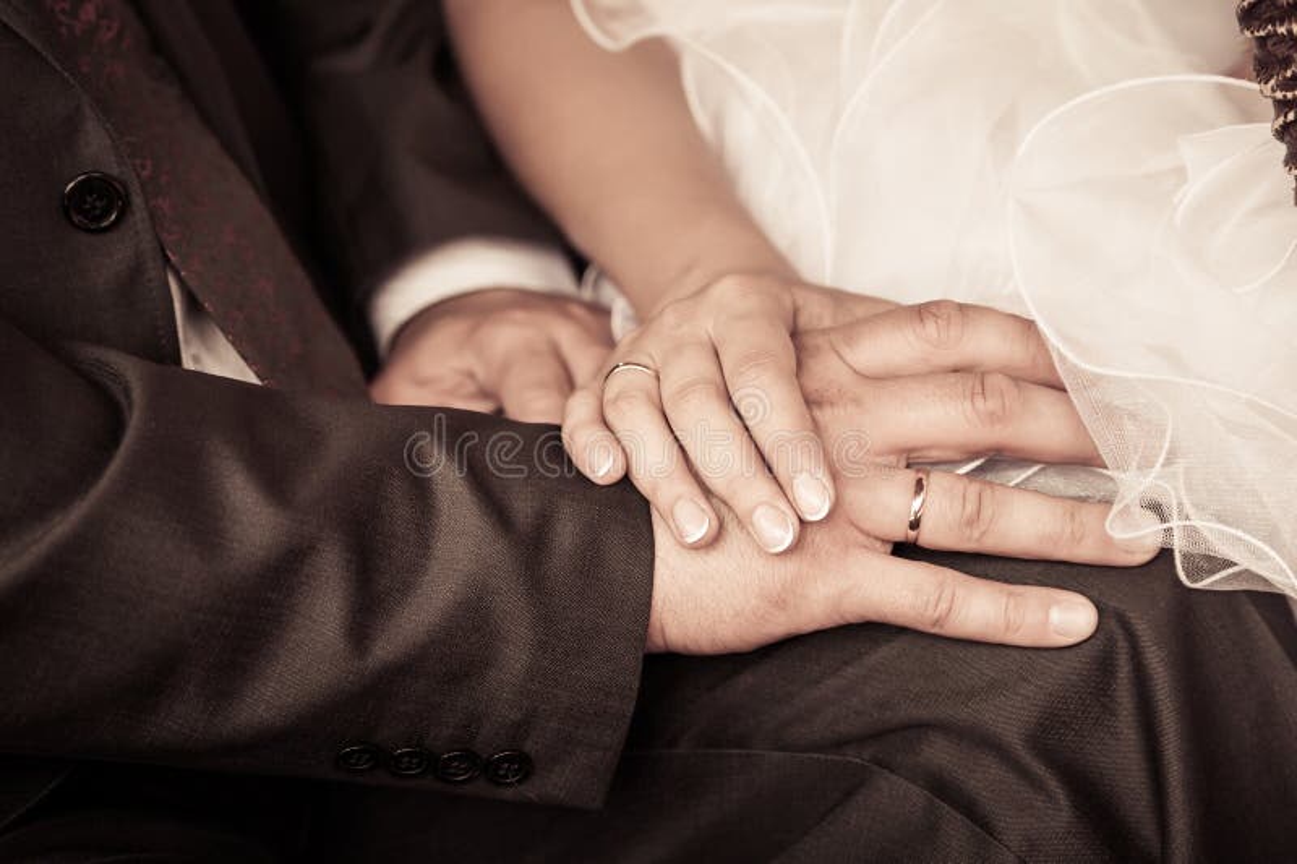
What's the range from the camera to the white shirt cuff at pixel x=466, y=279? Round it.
Its depth is about 47 cm.
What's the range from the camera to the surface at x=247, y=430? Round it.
Its depth is about 31 cm.
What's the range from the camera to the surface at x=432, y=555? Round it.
Its depth is about 31 cm.
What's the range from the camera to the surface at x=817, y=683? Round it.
Its depth is about 32 cm.
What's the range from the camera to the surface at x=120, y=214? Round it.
Its depth is about 35 cm.
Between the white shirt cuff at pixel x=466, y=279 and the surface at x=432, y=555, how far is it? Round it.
Just about 18 cm.
